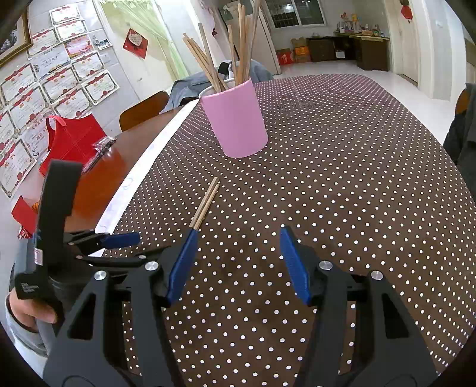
The distance between the lens and the polka-dot cloth is 20 cm.
The distance between the lens and the pink cup is 23 cm.
Width-wise, the pink cup comes in at 8 cm.
Straight-line distance, the pink cup located at x=233, y=113 to the polka-dot cloth located at x=349, y=170: 17 cm.
